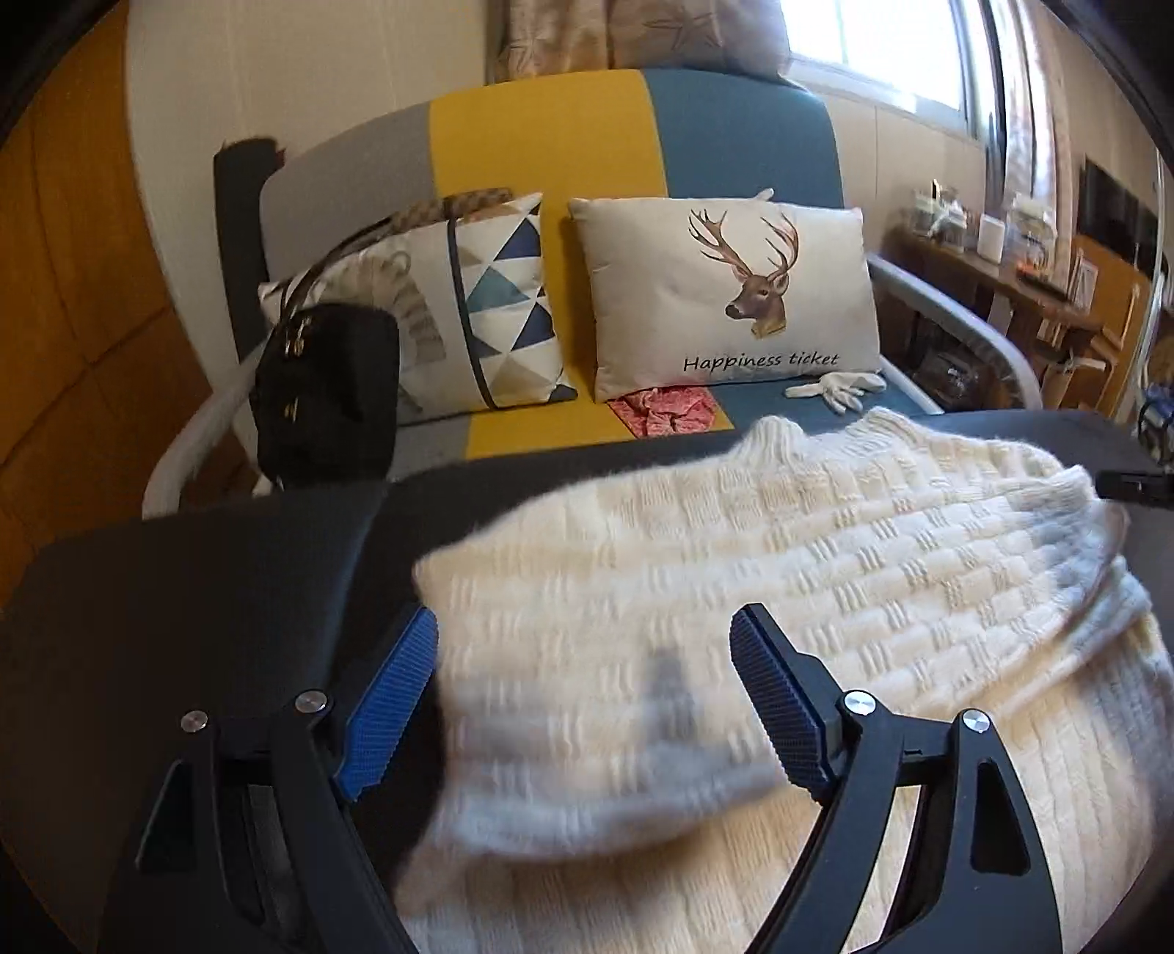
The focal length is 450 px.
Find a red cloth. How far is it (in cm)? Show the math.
Location: (668, 410)
Edges: (616, 416), (717, 406)
Span in the image = sqrt((717 - 616)^2 + (416 - 406)^2) = 101 px
Real span: about 15.1 cm
Depth = focal length * real span / span in the image = 450 * 15.1 / 101 = 67.3 cm
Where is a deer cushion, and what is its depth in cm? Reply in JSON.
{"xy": [726, 287], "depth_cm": 58.1}
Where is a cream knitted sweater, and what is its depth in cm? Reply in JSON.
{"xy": [734, 587], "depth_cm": 16.9}
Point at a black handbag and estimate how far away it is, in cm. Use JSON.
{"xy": [322, 388], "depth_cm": 53.8}
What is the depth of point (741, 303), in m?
0.59
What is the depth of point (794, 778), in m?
0.07
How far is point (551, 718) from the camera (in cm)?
13.6
